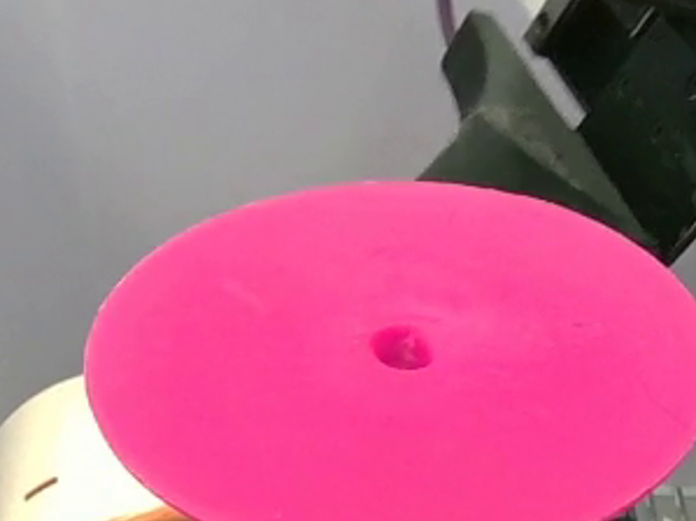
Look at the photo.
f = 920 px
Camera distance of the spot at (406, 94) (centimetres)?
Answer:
69.6 centimetres
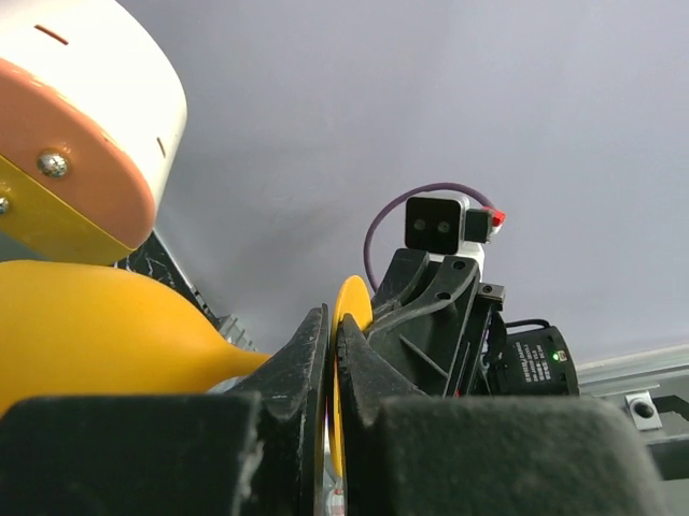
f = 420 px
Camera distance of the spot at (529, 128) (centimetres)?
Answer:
54.1 centimetres
